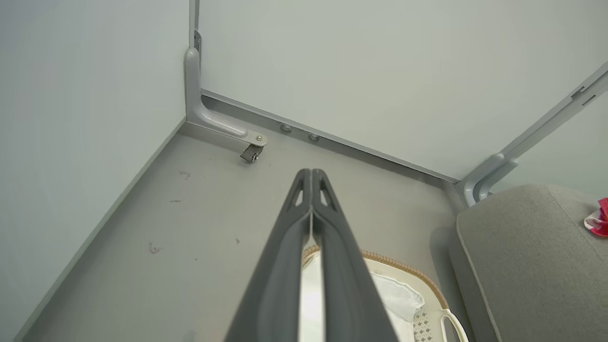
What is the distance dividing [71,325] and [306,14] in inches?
27.38

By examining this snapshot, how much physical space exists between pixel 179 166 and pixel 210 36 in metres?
0.32

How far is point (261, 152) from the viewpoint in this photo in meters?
0.68

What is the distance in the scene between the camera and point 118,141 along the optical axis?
33.8 cm

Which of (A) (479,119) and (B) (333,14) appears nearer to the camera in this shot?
(B) (333,14)

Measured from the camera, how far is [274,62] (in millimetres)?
582

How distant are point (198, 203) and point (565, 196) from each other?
2.523 ft

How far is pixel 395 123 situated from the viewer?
0.68 meters

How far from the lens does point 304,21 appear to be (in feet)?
1.68

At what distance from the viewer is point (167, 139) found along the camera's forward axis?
50.2 cm

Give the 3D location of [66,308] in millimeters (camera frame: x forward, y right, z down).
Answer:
(331, -369, 225)

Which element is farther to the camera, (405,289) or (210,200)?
(210,200)

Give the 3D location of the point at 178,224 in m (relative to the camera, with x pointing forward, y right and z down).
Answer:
(0.473, -0.259, 0.127)

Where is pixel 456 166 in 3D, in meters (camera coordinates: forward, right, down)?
(0.773, 0.509, 0.009)

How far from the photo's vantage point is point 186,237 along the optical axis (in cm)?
46.3

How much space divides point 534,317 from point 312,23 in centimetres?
71.2

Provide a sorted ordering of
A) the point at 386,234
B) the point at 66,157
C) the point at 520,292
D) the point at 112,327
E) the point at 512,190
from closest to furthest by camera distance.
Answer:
the point at 66,157 < the point at 112,327 < the point at 520,292 < the point at 512,190 < the point at 386,234

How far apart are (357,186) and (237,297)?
0.46 metres

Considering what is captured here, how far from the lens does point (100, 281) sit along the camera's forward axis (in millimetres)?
370

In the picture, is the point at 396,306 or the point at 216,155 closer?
the point at 396,306

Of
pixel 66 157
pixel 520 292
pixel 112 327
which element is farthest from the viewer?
pixel 520 292

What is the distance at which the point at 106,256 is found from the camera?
39.5 cm

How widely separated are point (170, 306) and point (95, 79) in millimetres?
363
